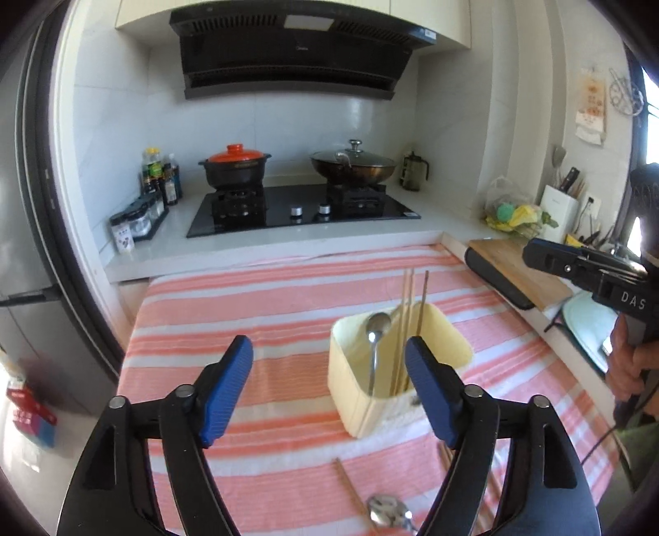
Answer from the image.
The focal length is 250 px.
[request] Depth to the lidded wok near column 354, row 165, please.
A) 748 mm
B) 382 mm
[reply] A
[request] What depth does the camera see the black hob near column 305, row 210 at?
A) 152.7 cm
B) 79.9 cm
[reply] B
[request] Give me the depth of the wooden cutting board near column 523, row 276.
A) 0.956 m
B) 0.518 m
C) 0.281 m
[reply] B
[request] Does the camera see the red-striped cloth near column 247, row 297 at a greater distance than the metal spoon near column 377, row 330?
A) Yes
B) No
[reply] A
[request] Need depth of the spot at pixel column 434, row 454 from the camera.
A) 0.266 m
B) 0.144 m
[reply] A
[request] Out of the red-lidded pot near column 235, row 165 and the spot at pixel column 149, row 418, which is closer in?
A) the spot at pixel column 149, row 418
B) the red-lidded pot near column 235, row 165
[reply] A
